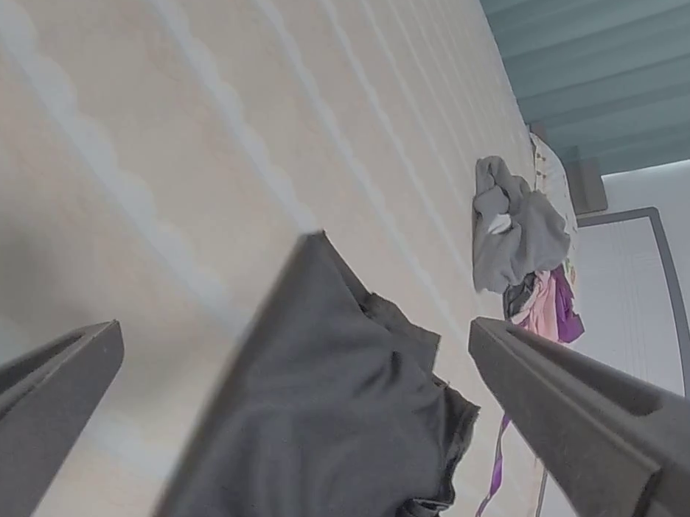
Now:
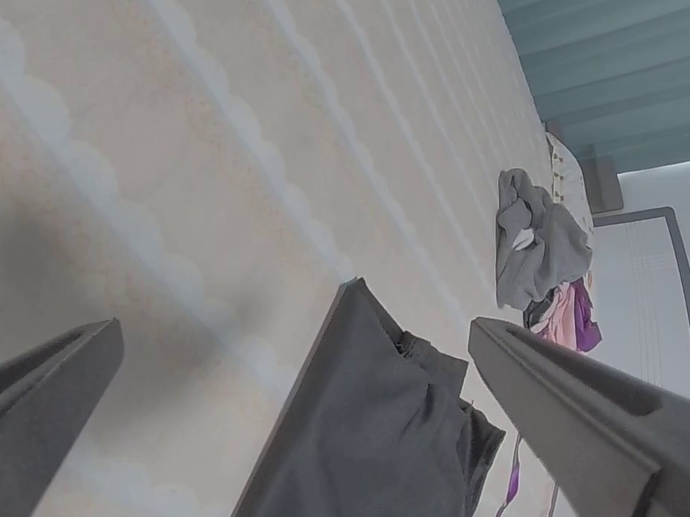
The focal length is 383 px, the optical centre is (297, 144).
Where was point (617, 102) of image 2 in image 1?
[601, 103]
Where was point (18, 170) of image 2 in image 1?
out of view
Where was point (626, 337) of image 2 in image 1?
[612, 334]
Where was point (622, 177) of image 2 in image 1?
[606, 179]
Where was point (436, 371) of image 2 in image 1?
[404, 337]
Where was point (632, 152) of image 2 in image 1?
[617, 153]
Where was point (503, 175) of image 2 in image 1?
[480, 162]
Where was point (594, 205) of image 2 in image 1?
[578, 206]
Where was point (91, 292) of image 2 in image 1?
[40, 195]
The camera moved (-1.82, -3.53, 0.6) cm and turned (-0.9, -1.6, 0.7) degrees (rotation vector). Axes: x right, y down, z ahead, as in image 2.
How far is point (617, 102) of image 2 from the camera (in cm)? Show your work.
In image 1: (601, 103)
Lens distortion: too large to triangulate
Depth ≈ 134.2 cm
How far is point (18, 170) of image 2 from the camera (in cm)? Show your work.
In image 1: out of view, so can't triangulate
Depth ≈ 11.3 cm
